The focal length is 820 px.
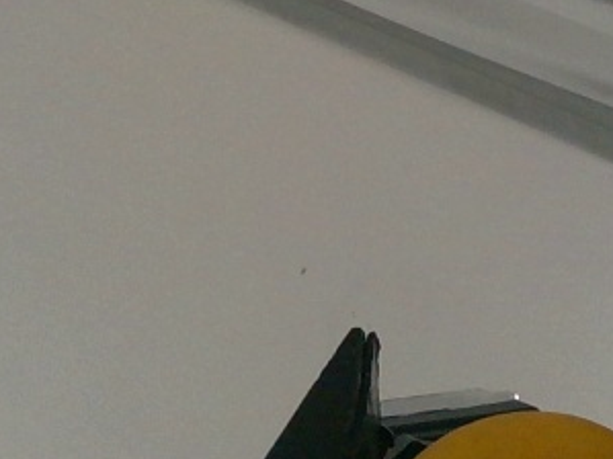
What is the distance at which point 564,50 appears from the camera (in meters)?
0.77

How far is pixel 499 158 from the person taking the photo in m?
0.85

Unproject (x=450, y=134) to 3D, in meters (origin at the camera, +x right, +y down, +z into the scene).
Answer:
(0.152, -0.101, 0.849)

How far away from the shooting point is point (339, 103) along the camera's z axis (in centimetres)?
85.5

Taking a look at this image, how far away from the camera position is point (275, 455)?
7.7cm

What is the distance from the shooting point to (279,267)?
84.2 centimetres

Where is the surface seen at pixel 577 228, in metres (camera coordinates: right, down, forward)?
(0.285, -0.001, 0.837)

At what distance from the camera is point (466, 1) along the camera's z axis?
743 mm

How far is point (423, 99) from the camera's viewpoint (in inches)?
33.60

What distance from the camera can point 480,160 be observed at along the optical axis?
84.6 centimetres

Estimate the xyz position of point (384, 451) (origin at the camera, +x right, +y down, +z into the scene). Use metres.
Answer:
(0.010, 0.026, 0.100)

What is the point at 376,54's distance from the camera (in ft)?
2.82
